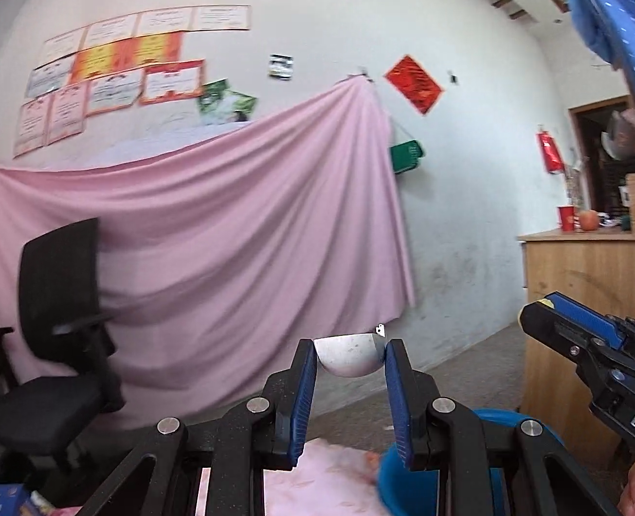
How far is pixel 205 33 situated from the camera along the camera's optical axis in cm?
100.0

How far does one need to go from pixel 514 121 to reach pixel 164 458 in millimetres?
2615

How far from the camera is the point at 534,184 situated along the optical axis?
1.88m

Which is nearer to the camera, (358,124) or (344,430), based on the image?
(344,430)

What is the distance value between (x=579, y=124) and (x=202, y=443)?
4.17m

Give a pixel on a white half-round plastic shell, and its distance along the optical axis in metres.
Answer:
(346, 356), 0.116 metres

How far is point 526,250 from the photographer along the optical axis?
2.176 ft

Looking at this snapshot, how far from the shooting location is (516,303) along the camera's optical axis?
68.15 inches

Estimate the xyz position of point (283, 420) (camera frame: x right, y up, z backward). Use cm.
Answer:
(-1.0, -4.2, -6.9)

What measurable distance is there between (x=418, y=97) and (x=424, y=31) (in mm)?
636

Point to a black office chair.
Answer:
(54,334)

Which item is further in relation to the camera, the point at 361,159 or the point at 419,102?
the point at 419,102

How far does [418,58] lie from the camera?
1439 millimetres

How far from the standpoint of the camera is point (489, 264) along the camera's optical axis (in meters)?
1.60

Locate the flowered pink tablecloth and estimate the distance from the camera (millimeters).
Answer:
(327, 504), 246 millimeters

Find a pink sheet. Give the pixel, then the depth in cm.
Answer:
(210,246), 99.7 cm

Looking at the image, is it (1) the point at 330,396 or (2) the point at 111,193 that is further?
(1) the point at 330,396

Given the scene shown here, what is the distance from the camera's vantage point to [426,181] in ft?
4.64

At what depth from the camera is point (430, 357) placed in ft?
4.66

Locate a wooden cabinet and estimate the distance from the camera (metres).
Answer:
(585,295), 0.509 metres

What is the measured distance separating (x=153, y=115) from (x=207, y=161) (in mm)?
331

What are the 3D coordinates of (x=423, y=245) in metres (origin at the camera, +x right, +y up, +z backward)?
(0.515, 0.066, -1.401)

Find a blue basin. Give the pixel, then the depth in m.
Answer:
(405, 489), 0.330 m
